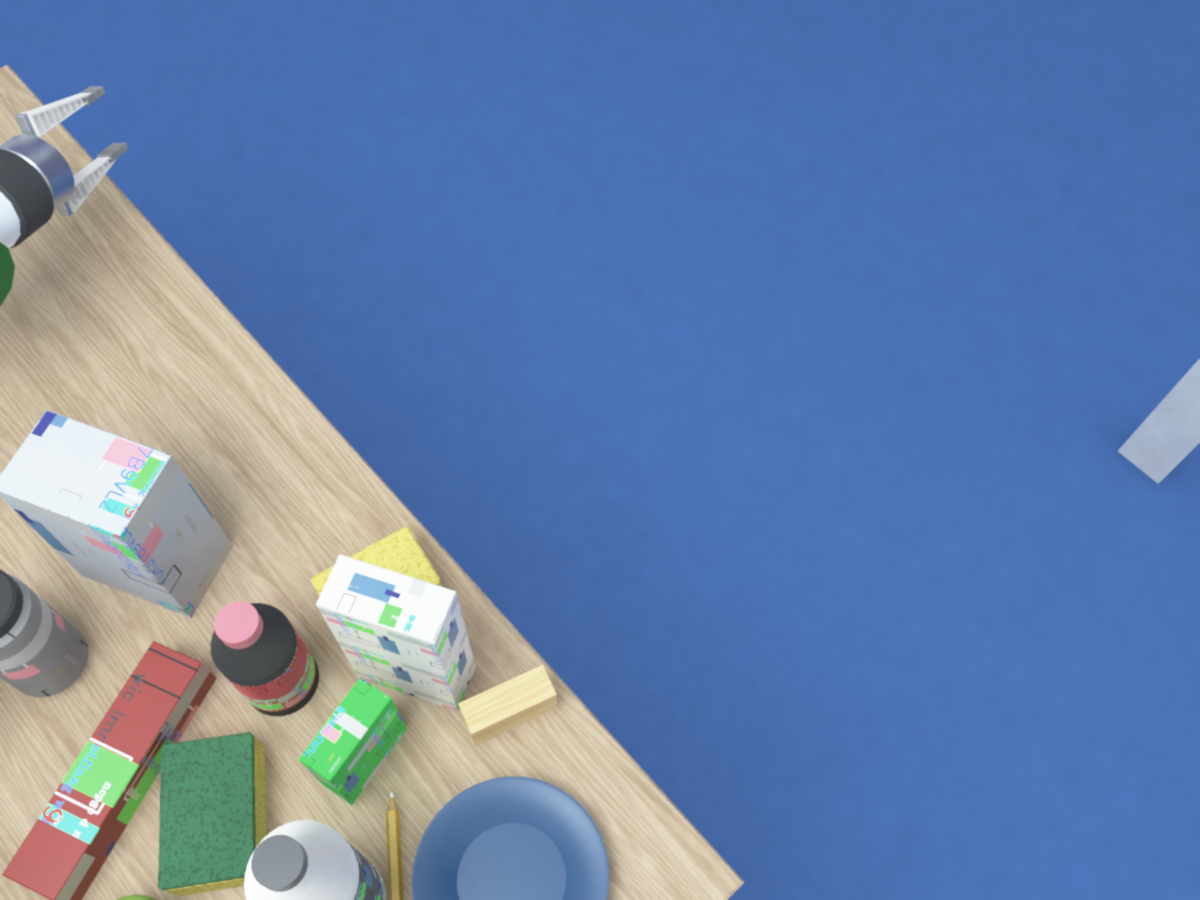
The 3D distance between the bottle at (x=310, y=866) and pixel (x=1015, y=416) comes to 1.59 m.
The 3D distance between pixel (x=308, y=596) and the box at (x=399, y=631) comes to 0.22 m.
The 3D distance between pixel (x=132, y=186) and the sponge at (x=210, y=812) comes to 1.67 m.
The 3D distance between pixel (x=636, y=127) and pixel (x=848, y=145) comes to 0.42 m.
The 3D distance between pixel (x=437, y=77) and pixel (x=533, y=684) comes to 1.75 m.
The bottle at (x=310, y=866) has a depth from the camera of 0.68 m.
The z-distance from the camera to the sponge at (x=210, y=812) is 0.82 m.
